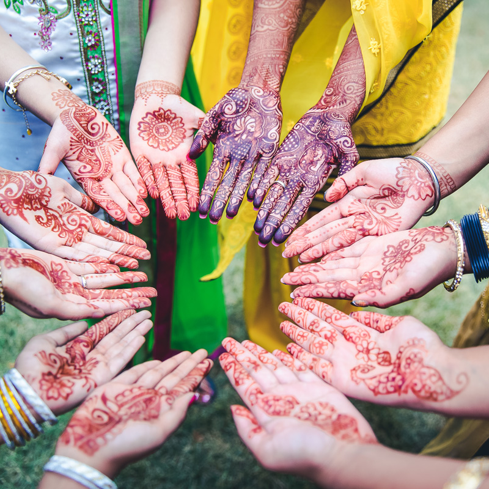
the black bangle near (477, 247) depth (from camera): 19.1 inches.
